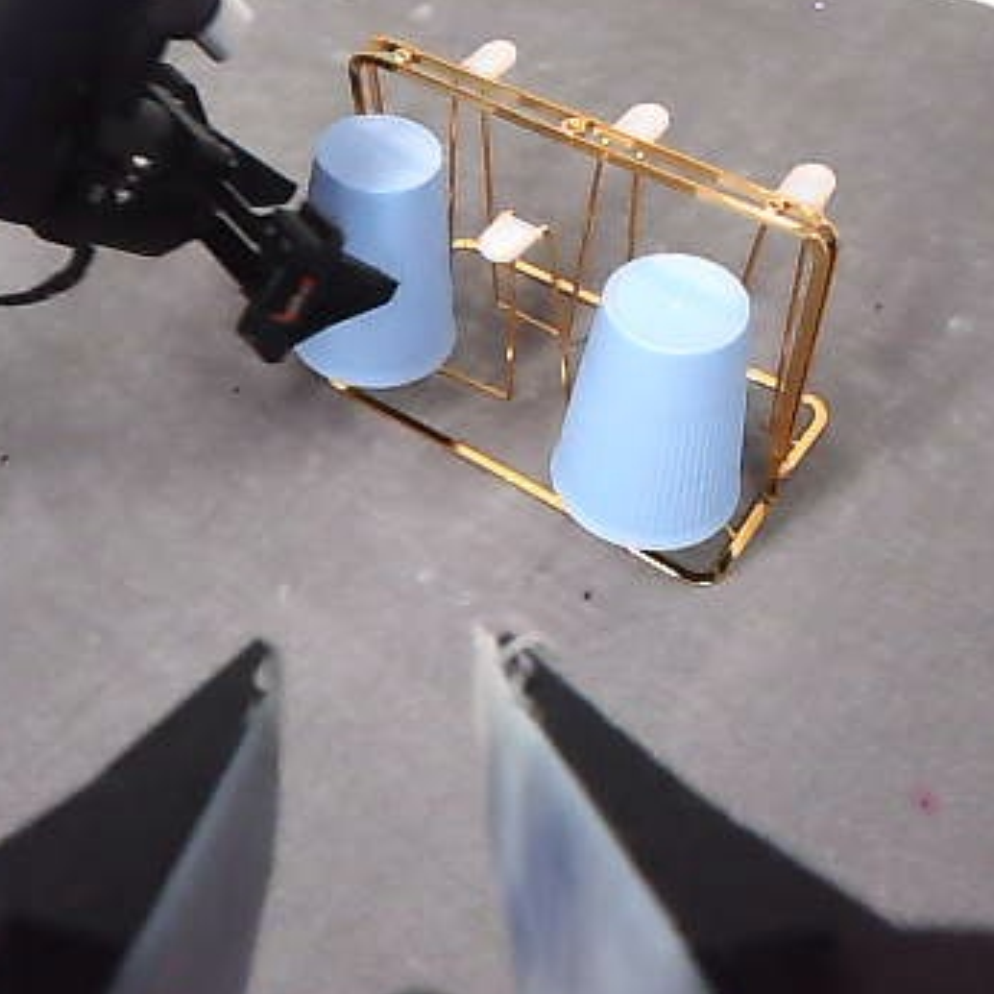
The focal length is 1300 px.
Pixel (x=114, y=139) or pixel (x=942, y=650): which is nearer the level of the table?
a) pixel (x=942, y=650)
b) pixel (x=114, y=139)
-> a
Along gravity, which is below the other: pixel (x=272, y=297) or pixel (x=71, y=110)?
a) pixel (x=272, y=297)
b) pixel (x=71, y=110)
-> a
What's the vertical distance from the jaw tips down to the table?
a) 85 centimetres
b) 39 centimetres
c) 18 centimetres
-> b
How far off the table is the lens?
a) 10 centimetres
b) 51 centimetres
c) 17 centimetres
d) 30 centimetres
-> b
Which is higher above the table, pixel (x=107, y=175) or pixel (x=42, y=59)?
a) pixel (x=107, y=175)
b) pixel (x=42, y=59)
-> b
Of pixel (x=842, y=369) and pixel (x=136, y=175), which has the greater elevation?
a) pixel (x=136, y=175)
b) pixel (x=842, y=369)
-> a
